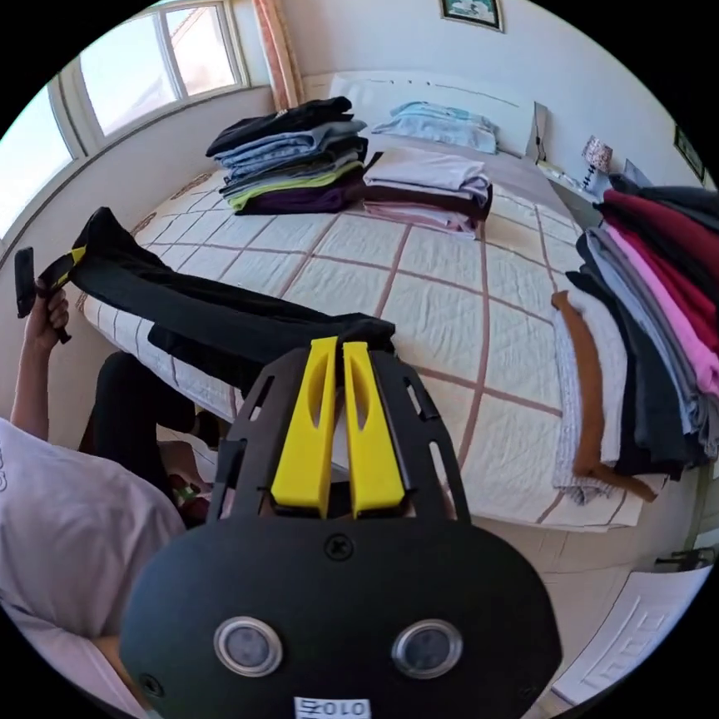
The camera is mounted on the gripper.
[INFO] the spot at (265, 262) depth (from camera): 44cm
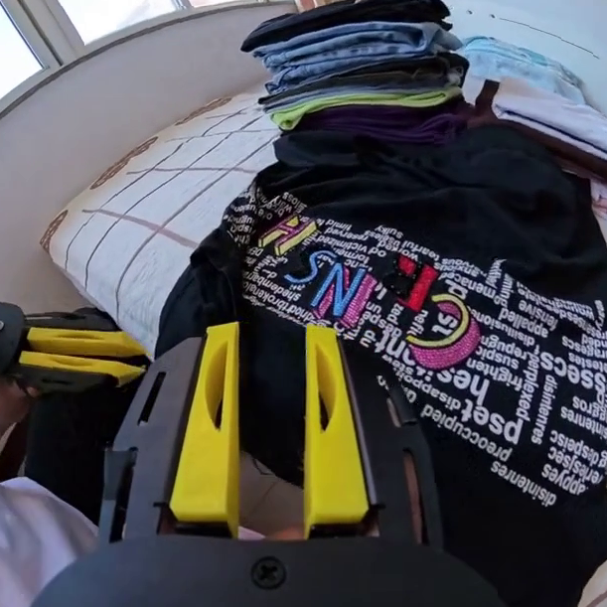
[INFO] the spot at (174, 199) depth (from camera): 48cm
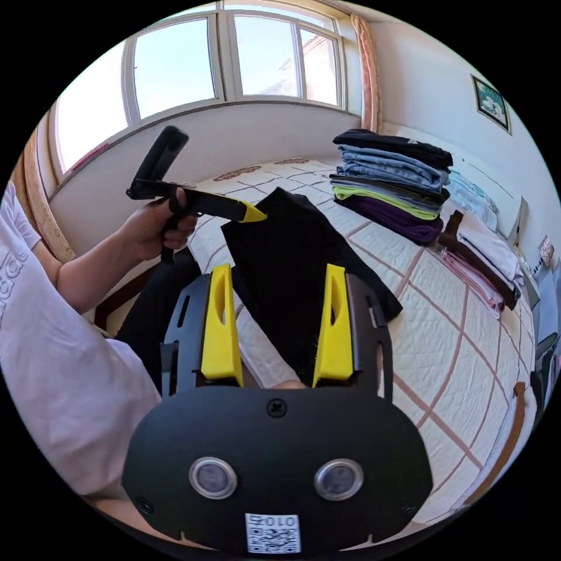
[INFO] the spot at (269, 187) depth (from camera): 63cm
